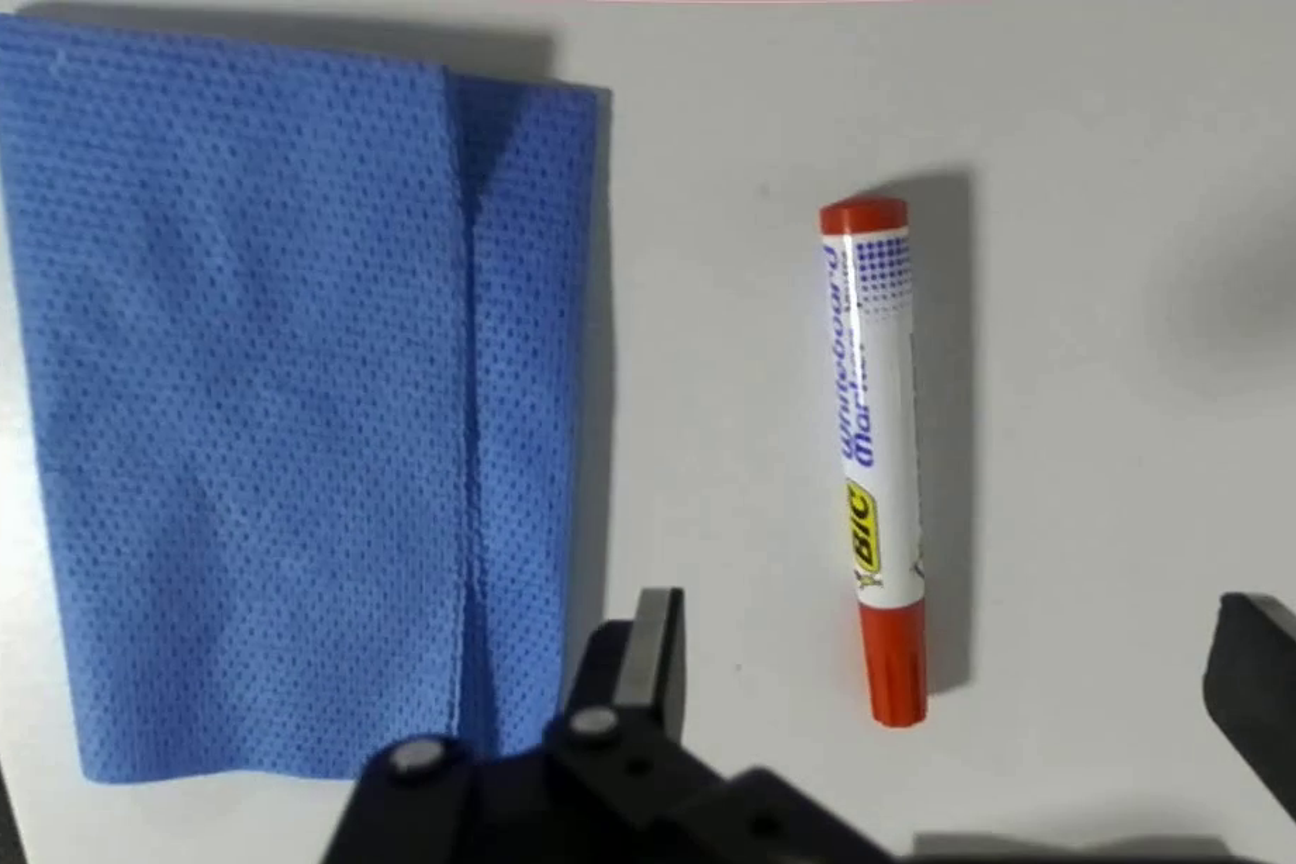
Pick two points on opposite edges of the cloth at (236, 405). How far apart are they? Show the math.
True size ≈ 12.9 cm
Edges: (29, 398), (580, 418)
Size in the image = √((580 - 29)² + (418 - 398)²) = 551 px
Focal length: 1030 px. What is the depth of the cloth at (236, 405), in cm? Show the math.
Distance = focal length × true size / size in the image = 1030 × 12.9 / 551 = 24.1 cm
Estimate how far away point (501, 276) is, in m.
0.236
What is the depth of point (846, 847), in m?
0.091
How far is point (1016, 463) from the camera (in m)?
0.264
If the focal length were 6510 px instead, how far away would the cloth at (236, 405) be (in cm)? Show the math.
Distance = focal length × true size / size in the image = 6510 × 12.9 / 551 = 152.4 cm
